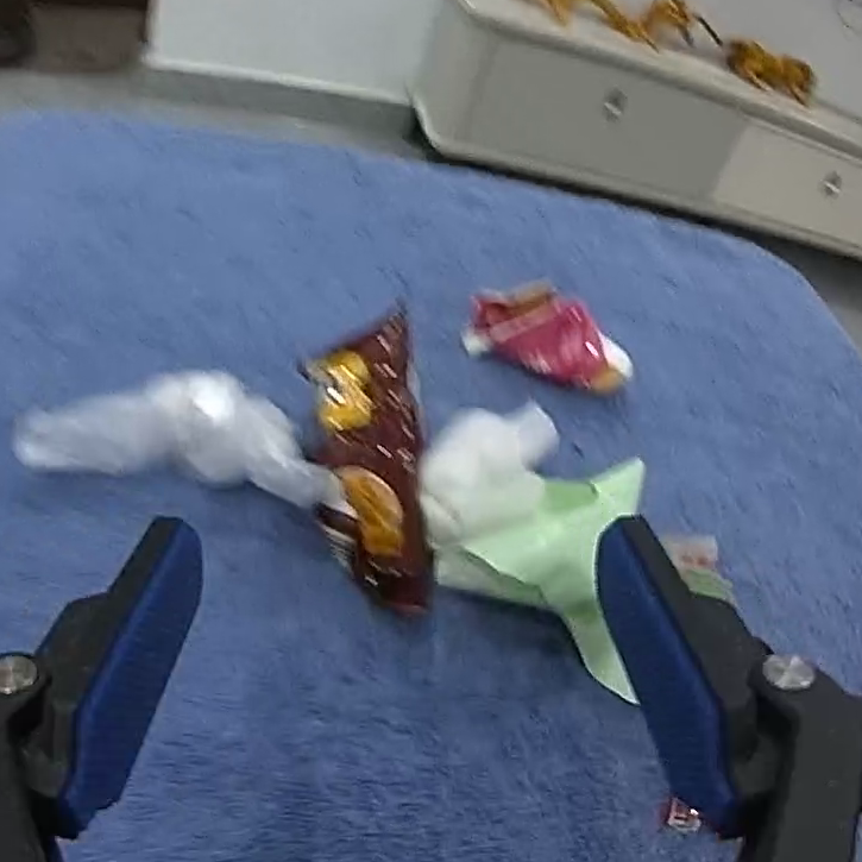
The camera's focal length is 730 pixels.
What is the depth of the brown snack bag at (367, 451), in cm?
24.6
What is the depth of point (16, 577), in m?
0.195
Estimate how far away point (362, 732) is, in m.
0.187
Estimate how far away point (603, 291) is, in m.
0.404
